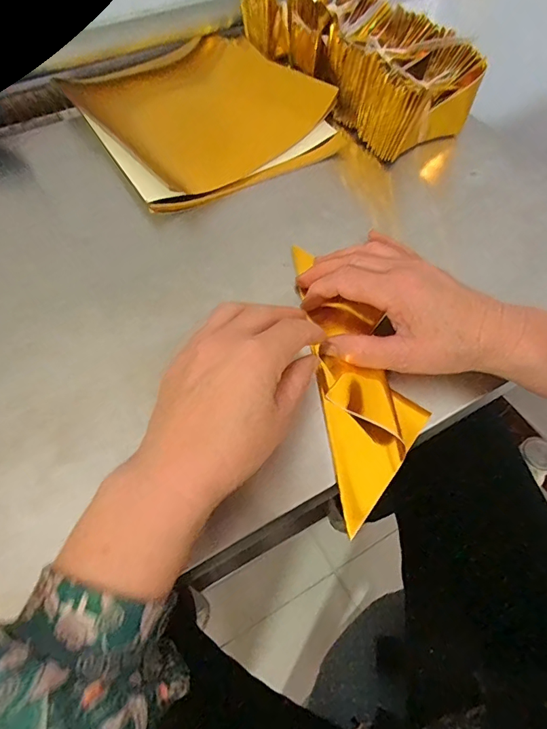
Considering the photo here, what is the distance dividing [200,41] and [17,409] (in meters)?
0.512

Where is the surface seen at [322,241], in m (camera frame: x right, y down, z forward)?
(0.044, -0.111, 0.405)

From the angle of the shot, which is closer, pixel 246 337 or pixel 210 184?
pixel 246 337

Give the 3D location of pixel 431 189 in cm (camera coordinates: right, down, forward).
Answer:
(16.0, -17.7, 45.3)

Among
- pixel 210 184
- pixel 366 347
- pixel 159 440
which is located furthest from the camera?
pixel 210 184

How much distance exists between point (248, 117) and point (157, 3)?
0.230 m

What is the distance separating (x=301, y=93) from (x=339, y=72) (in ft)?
0.138

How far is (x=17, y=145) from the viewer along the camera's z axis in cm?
50.0

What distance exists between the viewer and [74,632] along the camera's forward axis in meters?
0.183

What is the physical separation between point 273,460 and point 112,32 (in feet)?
1.793

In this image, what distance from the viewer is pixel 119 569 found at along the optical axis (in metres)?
0.192

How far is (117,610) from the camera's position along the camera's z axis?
18.9 cm

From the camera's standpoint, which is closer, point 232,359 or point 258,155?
point 232,359

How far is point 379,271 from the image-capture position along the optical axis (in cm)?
32.2

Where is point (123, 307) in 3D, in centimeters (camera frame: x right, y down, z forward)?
(-12.1, -4.6, 36.3)

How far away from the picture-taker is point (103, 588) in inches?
7.40

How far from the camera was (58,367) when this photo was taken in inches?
13.21

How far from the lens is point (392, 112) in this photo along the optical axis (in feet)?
1.357

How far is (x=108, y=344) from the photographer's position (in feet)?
1.133

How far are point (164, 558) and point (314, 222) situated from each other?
1.050 ft

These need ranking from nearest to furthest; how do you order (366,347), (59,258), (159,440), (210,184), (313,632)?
(159,440) < (366,347) < (59,258) < (210,184) < (313,632)

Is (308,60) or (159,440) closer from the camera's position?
(159,440)

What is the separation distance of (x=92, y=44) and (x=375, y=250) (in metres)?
0.466
